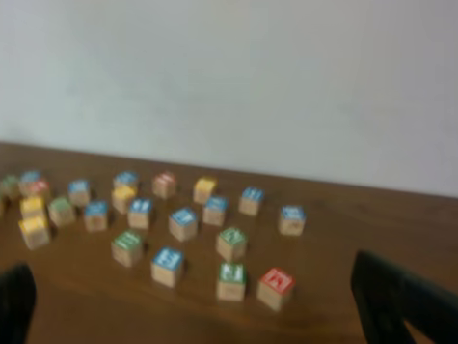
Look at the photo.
How far does the TCP still need to travel forward to reach the level of the blue-topped cube seen at (x=170, y=257)? No need to be exact. Write numbers in words. Answer: twenty-five centimetres
To grab the blue-topped cube seen at (x=170, y=257), do I steer left or right? Answer: left
